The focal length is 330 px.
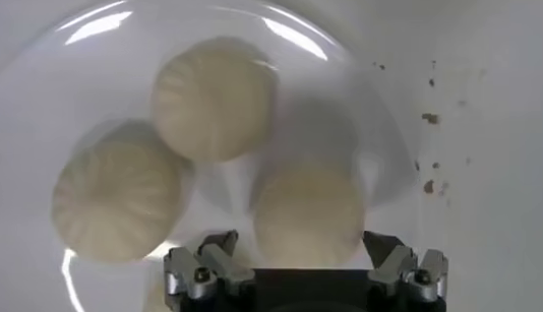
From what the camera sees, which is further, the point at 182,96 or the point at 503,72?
the point at 503,72

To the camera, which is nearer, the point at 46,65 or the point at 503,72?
the point at 46,65

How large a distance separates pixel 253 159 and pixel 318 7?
0.127 meters

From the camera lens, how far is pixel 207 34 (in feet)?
0.765

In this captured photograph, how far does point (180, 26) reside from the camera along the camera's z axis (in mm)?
230

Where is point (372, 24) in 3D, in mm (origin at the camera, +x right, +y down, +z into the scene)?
(80, -103, 258)

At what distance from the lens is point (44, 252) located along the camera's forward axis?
23.0 cm

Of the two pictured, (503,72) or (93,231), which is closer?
(93,231)

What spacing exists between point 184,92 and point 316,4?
124 millimetres

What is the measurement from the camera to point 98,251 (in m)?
0.212

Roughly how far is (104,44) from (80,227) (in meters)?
0.120

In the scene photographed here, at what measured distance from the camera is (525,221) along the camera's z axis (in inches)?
10.42

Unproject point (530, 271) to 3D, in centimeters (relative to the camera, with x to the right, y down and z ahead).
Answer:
(21.5, 9.6, 26.4)

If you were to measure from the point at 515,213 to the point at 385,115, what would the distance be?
139 mm

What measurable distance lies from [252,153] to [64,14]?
0.537 ft

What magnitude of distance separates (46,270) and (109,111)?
0.381 feet

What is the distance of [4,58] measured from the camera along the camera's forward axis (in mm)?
234

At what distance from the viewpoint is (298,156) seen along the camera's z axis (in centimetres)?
24.8

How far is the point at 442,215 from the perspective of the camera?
10.10 inches

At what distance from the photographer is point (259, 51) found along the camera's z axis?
0.779 feet

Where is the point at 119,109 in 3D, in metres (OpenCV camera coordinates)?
(-0.105, -0.032, 0.235)
